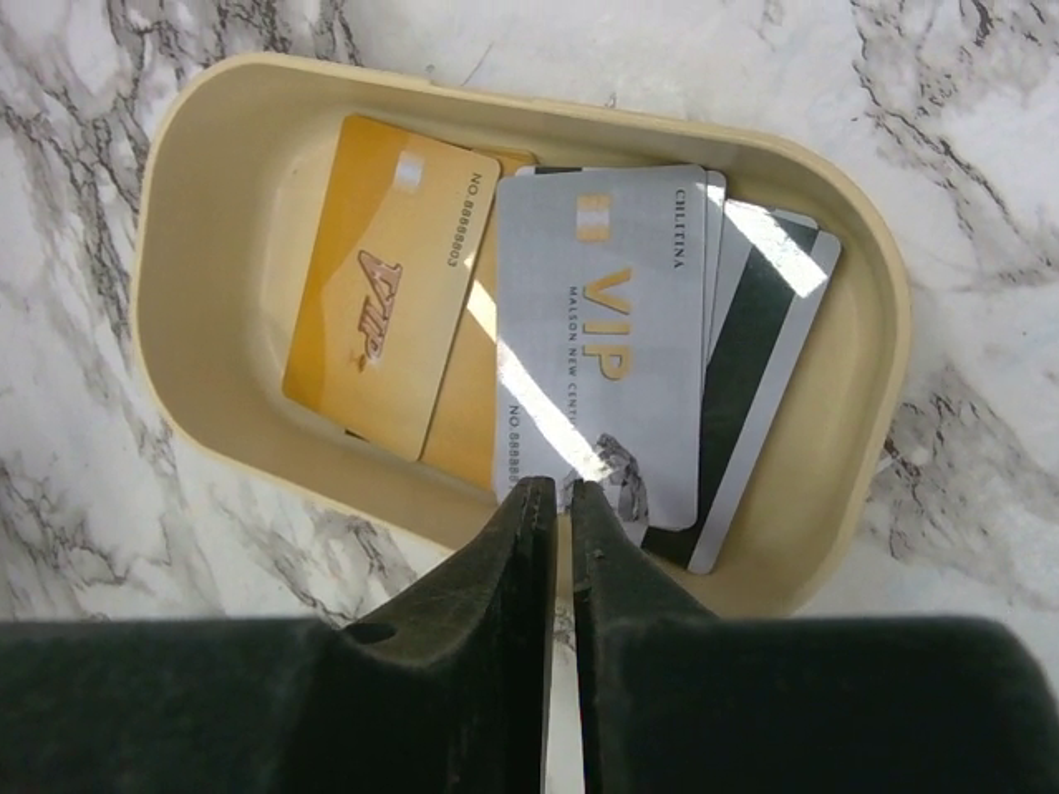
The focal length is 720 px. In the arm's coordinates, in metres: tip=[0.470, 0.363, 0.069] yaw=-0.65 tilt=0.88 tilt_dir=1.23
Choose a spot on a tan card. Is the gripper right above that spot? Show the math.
Tan card: pixel (410, 191)
Where the gripper would land: (612, 471)
Error right in the image ≈ -0.058 m
Error up in the image ≈ 0.074 m
Image right, in the arm's axes = (cos(yaw), sin(yaw)) = (cos(-0.65), sin(-0.65)) = (0.796, -0.605)
Image up, in the arm's axes = (-sin(yaw), cos(yaw)) = (0.605, 0.796)
Move = error right × image right + error up × image up = -0.058 × (0.796, -0.605) + 0.074 × (0.605, 0.796) = (-0.001, 0.094) m
New position = tip + move = (0.470, 0.363) + (-0.001, 0.094) = (0.469, 0.457) m
Length of the move = √((-0.001)² + 0.094²) = 0.094 m
Lined up (within 0.02 m)? 0.094 ≥ 0.02, so no
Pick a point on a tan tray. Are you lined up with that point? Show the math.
Tan tray: pixel (244, 141)
Where the gripper would land: (612, 471)
Error right in the image ≈ -0.101 m
Error up in the image ≈ 0.089 m
Image right, in the arm's axes = (cos(yaw), sin(yaw)) = (cos(-0.65), sin(-0.65)) = (0.796, -0.605)
Image up, in the arm's axes = (-sin(yaw), cos(yaw)) = (0.605, 0.796)
Move = error right × image right + error up × image up = -0.101 × (0.796, -0.605) + 0.089 × (0.605, 0.796) = (-0.027, 0.132) m
New position = tip + move = (0.470, 0.363) + (-0.027, 0.132) = (0.443, 0.495) m
Length of the move = √((-0.027)² + 0.132²) = 0.135 m
Lined up (within 0.02 m)? 0.135 ≥ 0.02, so no
